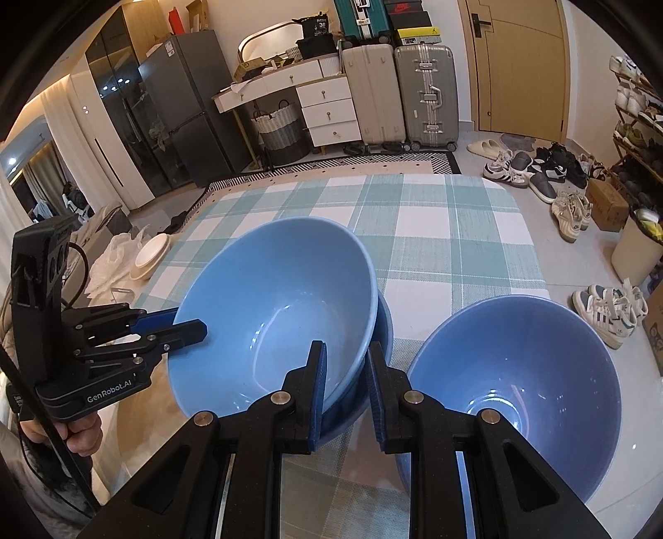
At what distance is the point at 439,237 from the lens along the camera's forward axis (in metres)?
0.338

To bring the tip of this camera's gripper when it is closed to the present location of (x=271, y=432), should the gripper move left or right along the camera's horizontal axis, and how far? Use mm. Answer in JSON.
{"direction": "left", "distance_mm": 22}

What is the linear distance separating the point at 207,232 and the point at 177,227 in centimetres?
157.2

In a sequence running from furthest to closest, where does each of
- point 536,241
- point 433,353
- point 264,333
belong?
point 536,241 → point 264,333 → point 433,353

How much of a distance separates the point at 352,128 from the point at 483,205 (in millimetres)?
1542

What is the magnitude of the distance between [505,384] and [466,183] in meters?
0.374

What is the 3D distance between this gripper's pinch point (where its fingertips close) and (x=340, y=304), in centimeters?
7.5

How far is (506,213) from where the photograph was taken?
34.0 cm

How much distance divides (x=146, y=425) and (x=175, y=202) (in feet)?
8.448

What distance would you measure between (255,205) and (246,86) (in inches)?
61.82

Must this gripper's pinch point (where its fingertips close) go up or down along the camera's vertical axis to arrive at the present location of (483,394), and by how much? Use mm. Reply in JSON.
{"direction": "down", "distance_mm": 58}

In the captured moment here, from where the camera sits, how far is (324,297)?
0.216 meters

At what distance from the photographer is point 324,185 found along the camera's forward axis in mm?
500

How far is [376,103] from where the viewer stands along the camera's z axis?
1.343m

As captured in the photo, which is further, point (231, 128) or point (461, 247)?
point (231, 128)

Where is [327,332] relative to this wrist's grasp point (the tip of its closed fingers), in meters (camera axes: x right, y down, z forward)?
(-0.014, 0.001, 0.077)

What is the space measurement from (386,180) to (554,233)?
980 mm

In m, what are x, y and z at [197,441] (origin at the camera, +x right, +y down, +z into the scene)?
(-0.042, 0.045, 0.054)

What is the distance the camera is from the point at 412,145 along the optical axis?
151.4 centimetres

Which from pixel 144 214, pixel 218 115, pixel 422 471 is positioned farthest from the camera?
pixel 144 214

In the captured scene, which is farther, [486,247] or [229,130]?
[229,130]

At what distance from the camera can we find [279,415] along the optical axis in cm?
7.0

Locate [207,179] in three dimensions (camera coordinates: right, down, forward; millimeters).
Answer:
(-1291, -1016, 2019)

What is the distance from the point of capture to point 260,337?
22.5cm

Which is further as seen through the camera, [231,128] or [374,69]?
[231,128]

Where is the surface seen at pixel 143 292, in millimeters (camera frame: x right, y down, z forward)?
(-446, 14, 439)

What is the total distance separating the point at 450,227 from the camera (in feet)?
1.140
